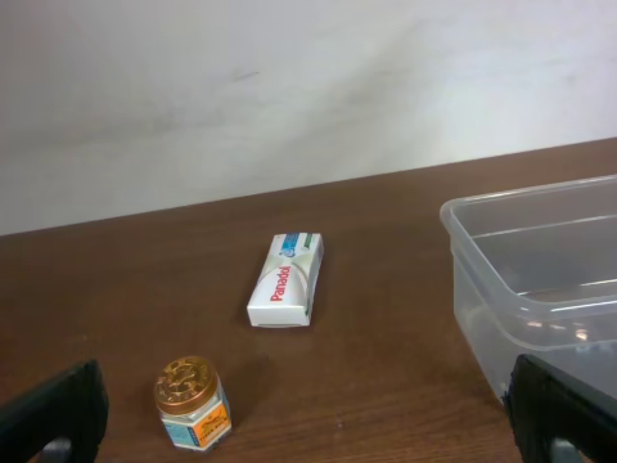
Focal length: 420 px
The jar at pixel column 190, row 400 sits 18.0 cm from the gripper's fingertips.
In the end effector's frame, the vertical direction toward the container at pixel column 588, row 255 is down.
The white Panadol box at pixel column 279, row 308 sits 25.8 cm from the gripper's fingertips.
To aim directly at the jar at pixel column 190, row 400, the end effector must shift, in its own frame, down.
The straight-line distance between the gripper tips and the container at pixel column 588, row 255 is 33.5 cm.
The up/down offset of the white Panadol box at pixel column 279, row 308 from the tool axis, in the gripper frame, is 13.9 cm down.
